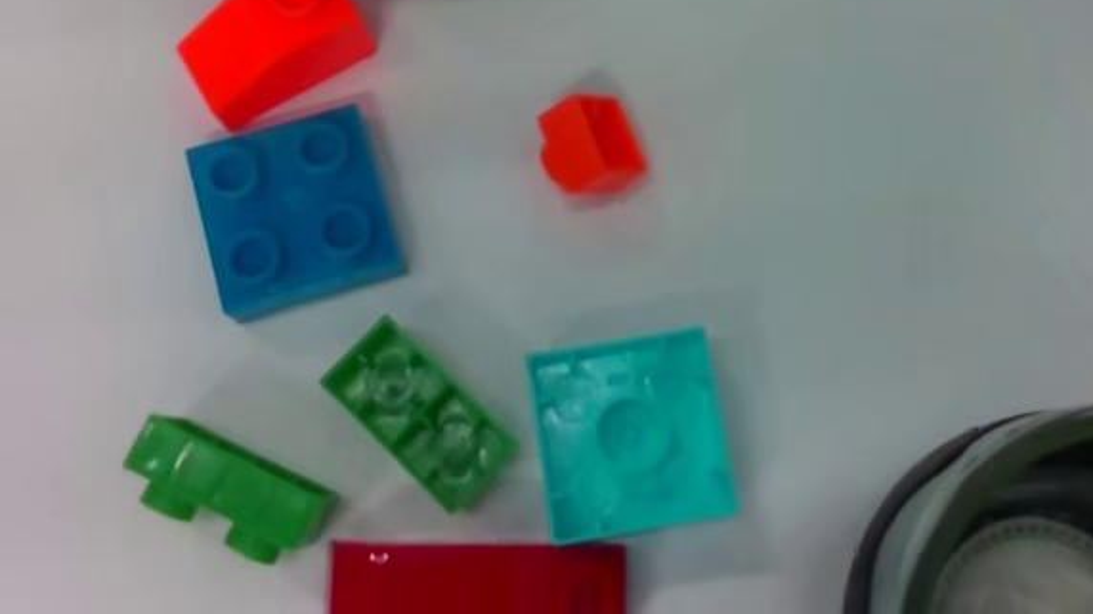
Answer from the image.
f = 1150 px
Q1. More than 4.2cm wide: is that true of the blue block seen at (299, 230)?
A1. no

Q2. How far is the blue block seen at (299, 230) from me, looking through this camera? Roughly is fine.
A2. Seen from the camera, the blue block seen at (299, 230) lies at a depth of 20cm.

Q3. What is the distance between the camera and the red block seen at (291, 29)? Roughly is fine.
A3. Seen from the camera, the red block seen at (291, 29) lies at a depth of 20cm.

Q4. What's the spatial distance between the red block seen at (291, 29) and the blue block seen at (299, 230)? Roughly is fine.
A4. distance from the red block seen at (291, 29) to the blue block seen at (299, 230) is roughly 4cm

